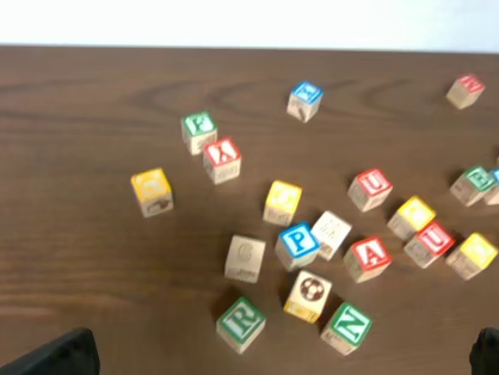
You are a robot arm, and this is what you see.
Along the gripper's pointing direction, how far is the fingertip plane from the yellow picture block located at (x=309, y=293)? No need to be exact. Tell me briefly. -> Roughly 20 centimeters.
left or right of the jaws: the yellow picture block located at (x=309, y=293)
Tell me briefly. -> Confirmed: right.
